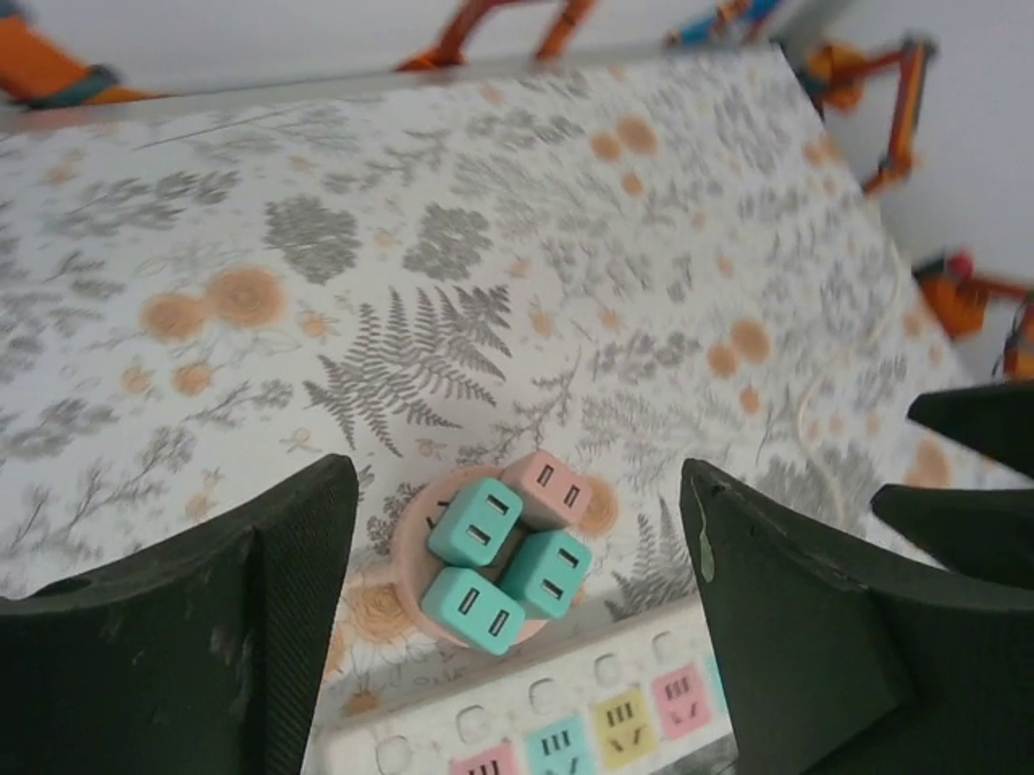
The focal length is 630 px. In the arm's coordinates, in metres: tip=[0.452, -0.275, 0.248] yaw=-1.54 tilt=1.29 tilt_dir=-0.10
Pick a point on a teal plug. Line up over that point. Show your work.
Teal plug: at (461, 601)
Going straight down, the gripper lands at: (348, 569)
Gap right in the picture ≈ 0.041 m
Gap up in the picture ≈ -0.019 m
Picture right, in the arm's axes = (cos(yaw), sin(yaw)) = (cos(-1.54), sin(-1.54)) = (0.031, -1.000)
Picture up, in the arm's axes = (-sin(yaw), cos(yaw)) = (1.000, 0.031)
Move = gap right × picture right + gap up × picture up = 0.041 × (0.031, -1.000) + (-0.019) × (1.000, 0.031) = (-0.018, -0.042) m
Target = tip + move = (0.452, -0.275) + (-0.018, -0.042) = (0.434, -0.317) m
Length of the move = √((-0.018)² + (-0.042)²) = 0.046 m
Lined up before the move (within 0.02 m)? 0.046 ≥ 0.02, so no
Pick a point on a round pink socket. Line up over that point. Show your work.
Round pink socket: at (414, 565)
Going straight down, the gripper lands at: (348, 569)
Gap right in the picture ≈ 0.029 m
Gap up in the picture ≈ 0.000 m
Picture right, in the arm's axes = (cos(yaw), sin(yaw)) = (cos(-1.54), sin(-1.54)) = (0.031, -1.000)
Picture up, in the arm's axes = (-sin(yaw), cos(yaw)) = (1.000, 0.031)
Move = gap right × picture right + gap up × picture up = 0.029 × (0.031, -1.000) + 0.000 × (1.000, 0.031) = (0.001, -0.029) m
Target = tip + move = (0.452, -0.275) + (0.001, -0.029) = (0.453, -0.304) m
Length of the move = √(0.001² + (-0.029)²) = 0.029 m
Lined up before the move (within 0.02 m)? 0.029 ≥ 0.02, so no
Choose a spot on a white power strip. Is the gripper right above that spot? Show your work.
White power strip: at (626, 701)
Going straight down, the gripper lands at: (348, 569)
Gap right in the picture ≈ 0.157 m
Gap up in the picture ≈ -0.068 m
Picture right, in the arm's axes = (cos(yaw), sin(yaw)) = (cos(-1.54), sin(-1.54)) = (0.031, -1.000)
Picture up, in the arm's axes = (-sin(yaw), cos(yaw)) = (1.000, 0.031)
Move = gap right × picture right + gap up × picture up = 0.157 × (0.031, -1.000) + (-0.068) × (1.000, 0.031) = (-0.063, -0.159) m
Target = tip + move = (0.452, -0.275) + (-0.063, -0.159) = (0.389, -0.434) m
Length of the move = √((-0.063)² + (-0.159)²) = 0.171 m
Lined up (within 0.02 m)? 0.171 ≥ 0.02, so no
